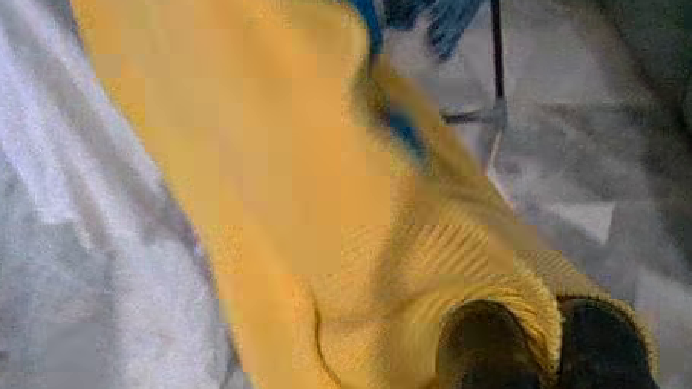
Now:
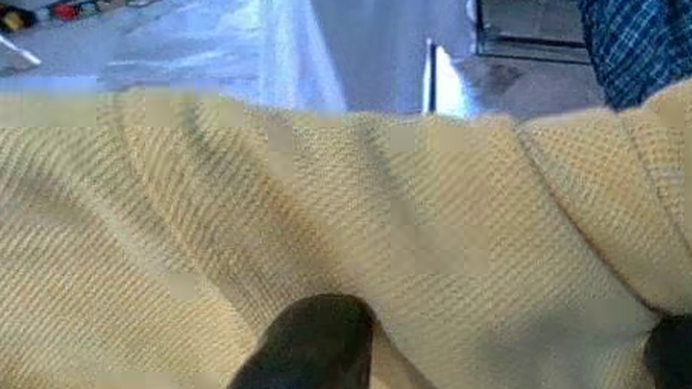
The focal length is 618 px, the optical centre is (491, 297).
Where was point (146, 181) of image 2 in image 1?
moved
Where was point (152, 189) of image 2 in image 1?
moved
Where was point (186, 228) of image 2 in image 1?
moved
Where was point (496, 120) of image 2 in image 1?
moved
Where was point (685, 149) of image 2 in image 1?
moved
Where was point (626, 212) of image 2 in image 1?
moved
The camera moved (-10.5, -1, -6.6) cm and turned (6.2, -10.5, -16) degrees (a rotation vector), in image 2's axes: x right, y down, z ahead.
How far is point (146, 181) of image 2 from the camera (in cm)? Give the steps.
Match in image 1: it moved, so can't triangulate
Estimated depth ≈ 8.0 cm
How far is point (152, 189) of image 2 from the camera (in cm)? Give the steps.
Match in image 1: it moved, so can't triangulate
Estimated depth ≈ 8.0 cm
